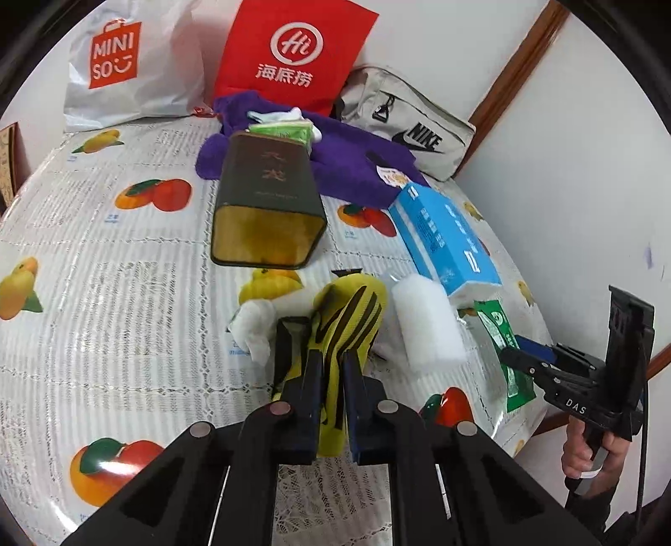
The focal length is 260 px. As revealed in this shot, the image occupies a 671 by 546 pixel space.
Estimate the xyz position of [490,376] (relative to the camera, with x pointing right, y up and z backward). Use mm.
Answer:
(183, -98, -244)

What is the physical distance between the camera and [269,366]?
0.16 meters

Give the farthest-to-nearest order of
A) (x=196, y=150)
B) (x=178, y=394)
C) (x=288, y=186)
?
(x=196, y=150) → (x=288, y=186) → (x=178, y=394)

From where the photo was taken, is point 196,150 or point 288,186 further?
point 196,150

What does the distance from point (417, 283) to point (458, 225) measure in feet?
0.41

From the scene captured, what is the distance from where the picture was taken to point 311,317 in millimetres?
147

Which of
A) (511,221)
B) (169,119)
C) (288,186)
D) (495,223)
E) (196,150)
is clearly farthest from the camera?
(495,223)

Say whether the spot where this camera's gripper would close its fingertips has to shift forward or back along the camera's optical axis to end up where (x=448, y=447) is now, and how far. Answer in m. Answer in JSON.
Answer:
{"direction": "back", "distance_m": 0.069}

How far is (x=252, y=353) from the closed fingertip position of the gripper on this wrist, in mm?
48

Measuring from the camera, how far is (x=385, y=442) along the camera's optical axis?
0.214 ft

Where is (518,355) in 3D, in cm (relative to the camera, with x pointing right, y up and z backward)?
(17.4, -5.9, -18.7)

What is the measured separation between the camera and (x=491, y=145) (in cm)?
59.6

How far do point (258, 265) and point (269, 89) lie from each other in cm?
35.6

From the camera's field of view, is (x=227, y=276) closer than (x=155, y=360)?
No

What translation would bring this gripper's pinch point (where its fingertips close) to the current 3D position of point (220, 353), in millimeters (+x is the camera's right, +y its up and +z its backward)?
(-72, -5, -23)

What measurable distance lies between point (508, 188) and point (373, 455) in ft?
2.67

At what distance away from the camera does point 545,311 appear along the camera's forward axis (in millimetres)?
524

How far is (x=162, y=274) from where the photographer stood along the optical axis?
164mm

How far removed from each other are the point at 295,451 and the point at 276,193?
0.512 feet

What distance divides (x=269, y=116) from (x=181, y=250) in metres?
0.27

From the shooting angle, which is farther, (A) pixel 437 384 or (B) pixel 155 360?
(A) pixel 437 384

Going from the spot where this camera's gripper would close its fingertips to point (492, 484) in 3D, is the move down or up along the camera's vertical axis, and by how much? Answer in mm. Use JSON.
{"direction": "down", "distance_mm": 18}

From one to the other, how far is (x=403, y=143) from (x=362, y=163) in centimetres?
14.2

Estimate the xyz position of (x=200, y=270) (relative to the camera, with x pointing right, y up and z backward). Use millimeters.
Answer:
(-100, 17, -180)

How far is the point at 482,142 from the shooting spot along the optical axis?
2.038 feet

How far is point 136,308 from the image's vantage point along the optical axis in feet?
0.47

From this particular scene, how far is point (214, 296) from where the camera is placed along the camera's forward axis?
17.4cm
